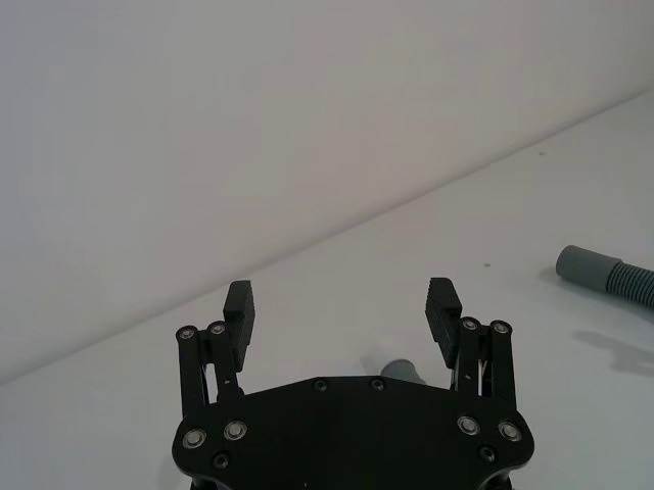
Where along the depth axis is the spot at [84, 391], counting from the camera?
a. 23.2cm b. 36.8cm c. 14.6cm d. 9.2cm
b. 36.8cm
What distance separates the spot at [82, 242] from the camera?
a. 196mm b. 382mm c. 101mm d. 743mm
b. 382mm
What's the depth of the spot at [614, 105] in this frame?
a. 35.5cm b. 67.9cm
b. 67.9cm
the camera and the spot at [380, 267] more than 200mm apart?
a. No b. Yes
b. Yes
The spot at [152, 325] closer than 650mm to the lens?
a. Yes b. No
a. Yes
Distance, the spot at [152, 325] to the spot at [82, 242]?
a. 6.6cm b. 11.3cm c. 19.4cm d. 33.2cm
b. 11.3cm
